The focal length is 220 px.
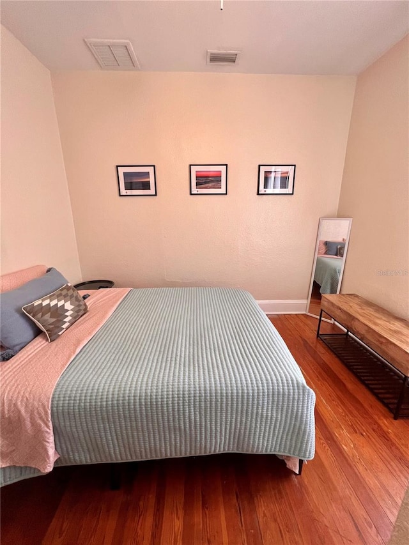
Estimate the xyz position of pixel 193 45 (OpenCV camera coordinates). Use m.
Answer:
(-0.09, -1.95, 1.91)

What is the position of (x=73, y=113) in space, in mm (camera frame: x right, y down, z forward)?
(-1369, -1667, 2330)

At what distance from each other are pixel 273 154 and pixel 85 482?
3.13 metres

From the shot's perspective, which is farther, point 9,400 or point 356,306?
point 356,306

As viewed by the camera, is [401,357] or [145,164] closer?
[401,357]

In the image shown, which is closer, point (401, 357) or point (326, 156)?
point (401, 357)

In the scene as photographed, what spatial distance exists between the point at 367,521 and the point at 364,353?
1.48 meters

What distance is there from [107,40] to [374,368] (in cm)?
362

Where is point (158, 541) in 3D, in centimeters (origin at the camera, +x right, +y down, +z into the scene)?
(-20, 117, 97)

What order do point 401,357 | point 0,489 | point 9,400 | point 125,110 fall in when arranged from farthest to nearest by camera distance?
point 125,110, point 401,357, point 0,489, point 9,400

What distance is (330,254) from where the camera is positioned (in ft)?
8.81

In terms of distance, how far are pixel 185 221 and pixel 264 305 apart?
1517 millimetres

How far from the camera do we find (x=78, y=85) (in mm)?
2264

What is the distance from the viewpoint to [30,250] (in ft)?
6.38

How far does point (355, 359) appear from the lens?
6.88 ft

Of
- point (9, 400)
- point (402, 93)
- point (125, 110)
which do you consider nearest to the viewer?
point (9, 400)

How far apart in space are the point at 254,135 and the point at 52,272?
2.44m

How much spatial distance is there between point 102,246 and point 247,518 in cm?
265

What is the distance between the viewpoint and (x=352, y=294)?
7.88 feet

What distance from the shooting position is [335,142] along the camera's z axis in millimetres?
2525

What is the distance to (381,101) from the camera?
2051 millimetres

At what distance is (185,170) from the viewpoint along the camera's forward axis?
8.27 ft

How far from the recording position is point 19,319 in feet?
4.35
